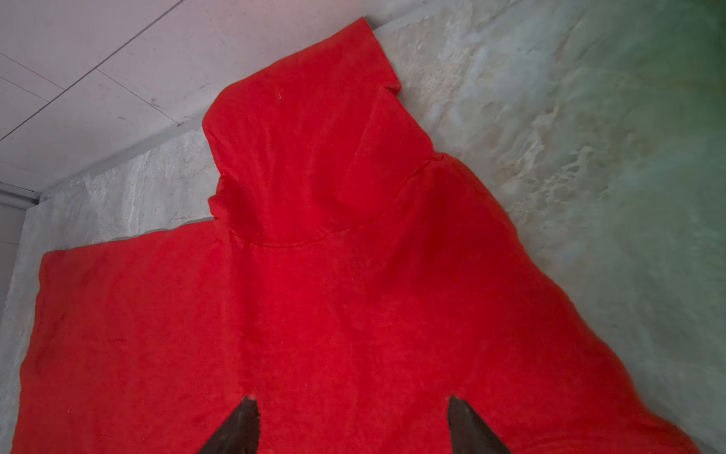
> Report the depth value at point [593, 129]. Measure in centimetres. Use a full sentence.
In camera coordinates, point [593, 129] has a depth of 15.9 centimetres.
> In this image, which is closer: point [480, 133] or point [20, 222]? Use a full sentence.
Comparing how far point [480, 133] and point [20, 222] are from the camera, the nearer is point [480, 133].
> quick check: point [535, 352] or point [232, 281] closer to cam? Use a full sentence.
Of the two, point [535, 352] and point [232, 281], the one nearest the camera is point [535, 352].
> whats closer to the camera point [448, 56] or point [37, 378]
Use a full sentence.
Weighing point [448, 56] against point [37, 378] for camera distance, the nearer is point [448, 56].
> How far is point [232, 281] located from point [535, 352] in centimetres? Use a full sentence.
From point [232, 281] to point [535, 352] it is 21.1 centimetres.
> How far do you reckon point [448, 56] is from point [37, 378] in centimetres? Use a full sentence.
Point [448, 56] and point [37, 378] sit about 56.9 centimetres from each other.
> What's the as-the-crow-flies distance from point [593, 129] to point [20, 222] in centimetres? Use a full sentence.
Measured in 3D, the distance from point [593, 129] to point [20, 222] is 79.8 centimetres.
